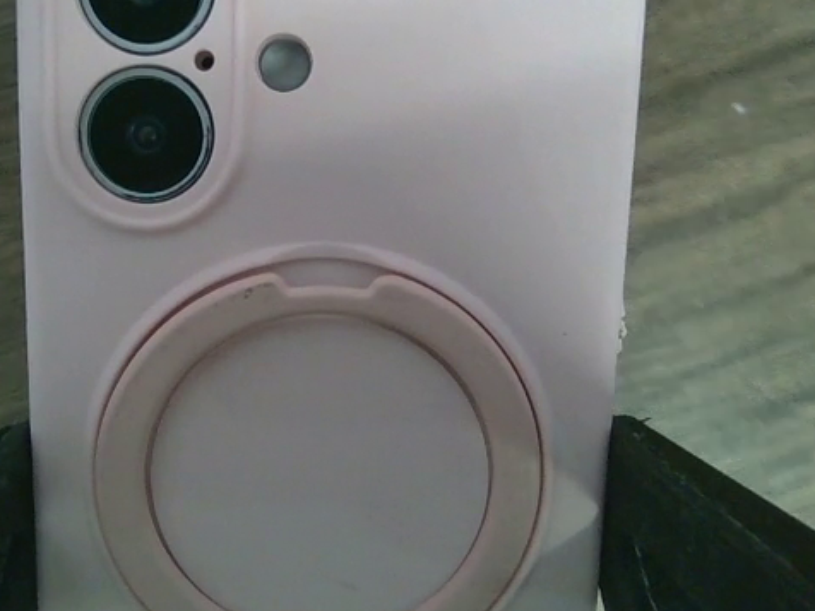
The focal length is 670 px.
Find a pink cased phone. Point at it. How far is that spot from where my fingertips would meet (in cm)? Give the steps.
Where the fingertips would meet: pixel (317, 462), depth ~ 9.5 cm
Pink cased phone: pixel (410, 142), depth ~ 7.9 cm
Ahead = object depth - fingertip depth = 7.9 - 9.5 = -1.6 cm
Right of the fingertips ~ 1.1 cm
Down from the fingertips ~ -4.4 cm
Distance = sqrt(ahead**2 + right**2 + down**2) = sqrt((-1.6)**2 + 1.1**2 + (-4.4)**2) = 4.8 cm
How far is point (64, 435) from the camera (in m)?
0.083
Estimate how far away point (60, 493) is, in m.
0.083
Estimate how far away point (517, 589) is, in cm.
8.5
